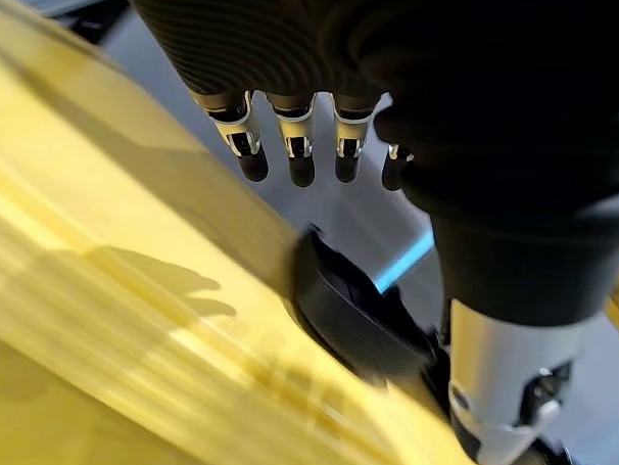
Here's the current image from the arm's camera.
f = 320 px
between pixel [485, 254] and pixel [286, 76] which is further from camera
Pixel [286, 76].
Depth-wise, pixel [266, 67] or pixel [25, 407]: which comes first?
Pixel [266, 67].
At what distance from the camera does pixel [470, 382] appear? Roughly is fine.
76 mm.
